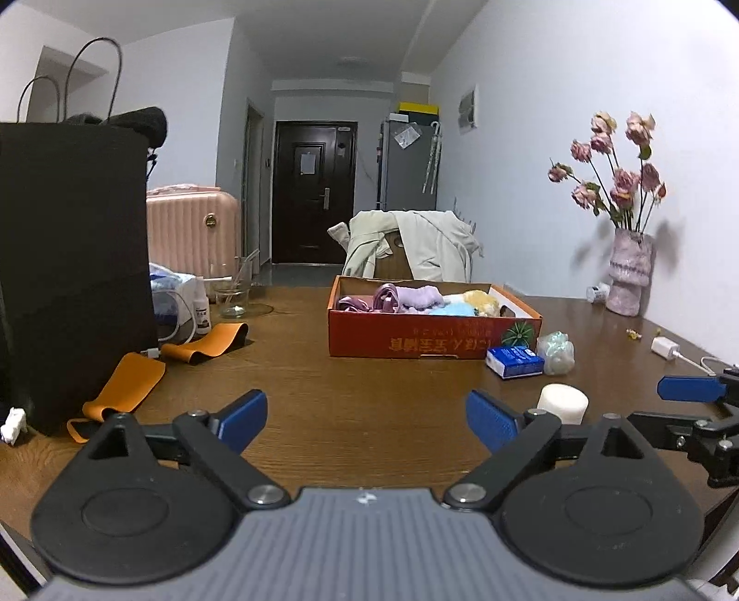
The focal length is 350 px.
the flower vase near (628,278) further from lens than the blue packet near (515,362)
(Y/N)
Y.
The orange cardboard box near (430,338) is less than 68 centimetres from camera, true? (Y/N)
Y.
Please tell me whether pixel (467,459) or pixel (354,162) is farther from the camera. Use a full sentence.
Of pixel (467,459) and pixel (354,162), the one with the larger depth is pixel (354,162).
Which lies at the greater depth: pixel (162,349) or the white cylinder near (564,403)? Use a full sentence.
Checking pixel (162,349) against the white cylinder near (564,403), the farther from the camera turns out to be pixel (162,349).
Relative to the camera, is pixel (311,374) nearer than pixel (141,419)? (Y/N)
N.
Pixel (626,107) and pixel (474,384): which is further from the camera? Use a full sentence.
Of the two, pixel (626,107) and pixel (474,384), the farther is pixel (626,107).
